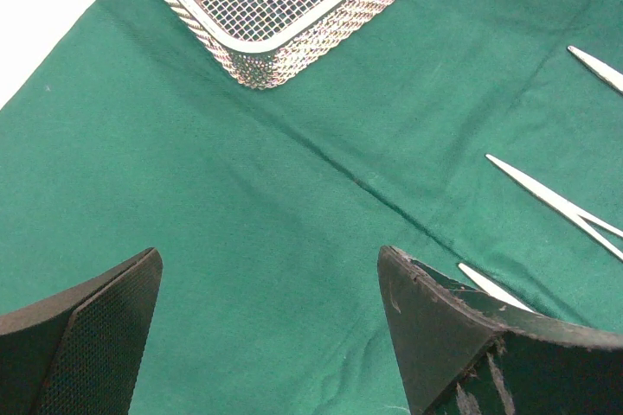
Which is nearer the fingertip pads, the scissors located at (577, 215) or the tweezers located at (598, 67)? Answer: Looks like the scissors.
